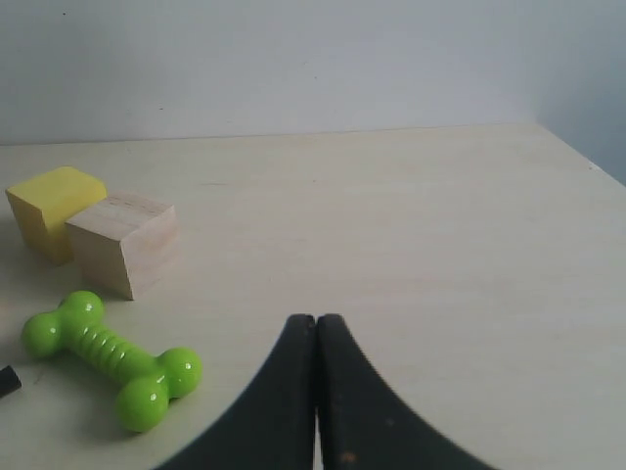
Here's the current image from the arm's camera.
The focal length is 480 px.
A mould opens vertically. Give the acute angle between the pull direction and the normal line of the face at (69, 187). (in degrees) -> 1°
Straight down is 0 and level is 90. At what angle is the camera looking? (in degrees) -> 56°
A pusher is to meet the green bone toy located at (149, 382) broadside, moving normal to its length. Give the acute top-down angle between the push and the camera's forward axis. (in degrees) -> 33°
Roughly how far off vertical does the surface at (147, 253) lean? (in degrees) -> 3°
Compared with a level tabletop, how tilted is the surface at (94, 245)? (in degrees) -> 89°
